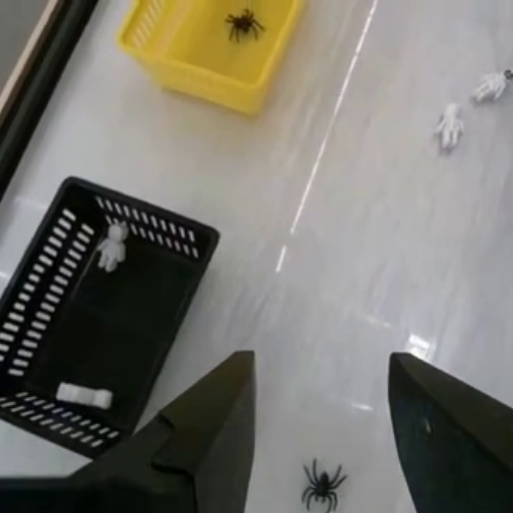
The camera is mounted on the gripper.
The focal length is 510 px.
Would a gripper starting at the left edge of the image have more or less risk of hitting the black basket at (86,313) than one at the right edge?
more
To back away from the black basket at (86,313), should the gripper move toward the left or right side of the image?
right
